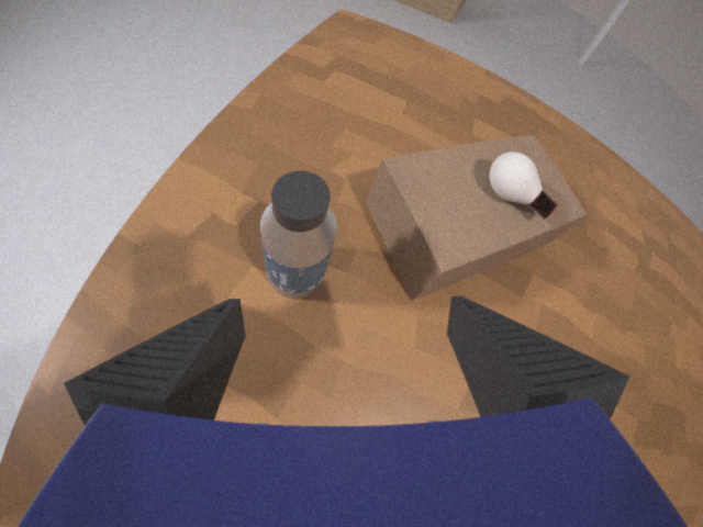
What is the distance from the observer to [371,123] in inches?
13.66

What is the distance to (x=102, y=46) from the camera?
1.272 meters

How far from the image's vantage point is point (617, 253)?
13.68 inches

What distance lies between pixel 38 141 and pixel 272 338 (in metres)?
1.583

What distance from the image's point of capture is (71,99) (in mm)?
1113

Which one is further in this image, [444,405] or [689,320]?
[689,320]

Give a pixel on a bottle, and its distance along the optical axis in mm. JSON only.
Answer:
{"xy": [298, 234], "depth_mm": 183}

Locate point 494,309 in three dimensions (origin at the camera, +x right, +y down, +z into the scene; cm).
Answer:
(12.5, 4.0, 28.8)

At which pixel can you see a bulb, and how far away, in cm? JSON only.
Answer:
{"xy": [520, 182], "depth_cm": 22.5}

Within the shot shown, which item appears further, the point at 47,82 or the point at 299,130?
the point at 47,82

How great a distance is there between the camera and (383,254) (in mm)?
290

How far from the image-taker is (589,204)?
367 millimetres

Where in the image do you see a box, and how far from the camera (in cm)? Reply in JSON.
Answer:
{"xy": [462, 212], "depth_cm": 24.2}

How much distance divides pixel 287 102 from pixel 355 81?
0.089 metres

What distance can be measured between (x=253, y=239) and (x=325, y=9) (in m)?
1.929

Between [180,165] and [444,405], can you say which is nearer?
[444,405]

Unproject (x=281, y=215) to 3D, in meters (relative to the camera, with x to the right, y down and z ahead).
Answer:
(-0.034, -0.023, 0.170)

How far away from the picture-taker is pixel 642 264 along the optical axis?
351 millimetres

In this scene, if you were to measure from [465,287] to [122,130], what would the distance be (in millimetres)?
1369

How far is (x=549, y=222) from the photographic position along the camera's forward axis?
0.257m
